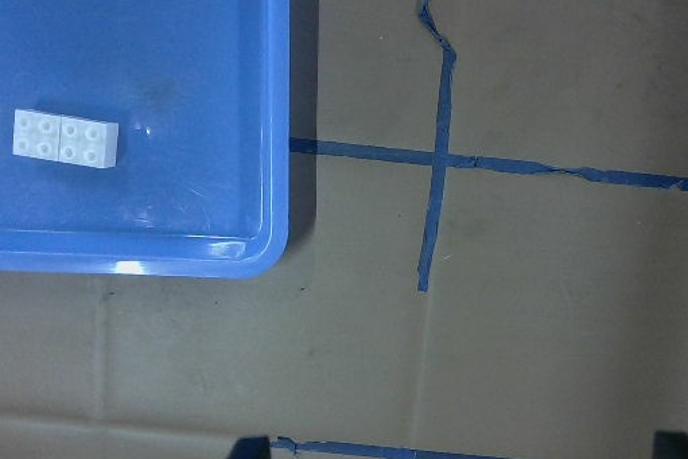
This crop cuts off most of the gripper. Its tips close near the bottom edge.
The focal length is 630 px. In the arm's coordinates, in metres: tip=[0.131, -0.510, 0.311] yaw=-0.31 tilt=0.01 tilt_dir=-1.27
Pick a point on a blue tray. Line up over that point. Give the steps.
Blue tray: pixel (135, 14)
Going straight down, the gripper lands at: (427, 249)
Gap right in the picture ≈ -0.203 m
Gap up in the picture ≈ 0.175 m
Picture right, in the arm's axes = (cos(yaw), sin(yaw)) = (cos(-0.31), sin(-0.31)) = (0.952, -0.305)
Picture up, in the arm's axes = (-sin(yaw), cos(yaw)) = (0.305, 0.952)
Move = gap right × picture right + gap up × picture up = -0.203 × (0.952, -0.305) + 0.175 × (0.305, 0.952) = (-0.140, 0.229) m
Target = tip + move = (0.131, -0.510) + (-0.140, 0.229) = (-0.009, -0.281) m
Distance to move = √((-0.140)² + 0.229²) = 0.268 m
Lined up already (within 0.02 m)? 0.268 ≥ 0.02, so no
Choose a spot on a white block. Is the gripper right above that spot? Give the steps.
White block: pixel (37, 128)
Going straight down, the gripper lands at: (427, 249)
Gap right in the picture ≈ -0.273 m
Gap up in the picture ≈ 0.096 m
Picture right, in the arm's axes = (cos(yaw), sin(yaw)) = (cos(-0.31), sin(-0.31)) = (0.952, -0.305)
Picture up, in the arm's axes = (-sin(yaw), cos(yaw)) = (0.305, 0.952)
Move = gap right × picture right + gap up × picture up = -0.273 × (0.952, -0.305) + 0.096 × (0.305, 0.952) = (-0.231, 0.175) m
Target = tip + move = (0.131, -0.510) + (-0.231, 0.175) = (-0.100, -0.335) m
Distance to move = √((-0.231)² + 0.175²) = 0.290 m
Lined up (within 0.02 m)? 0.290 ≥ 0.02, so no
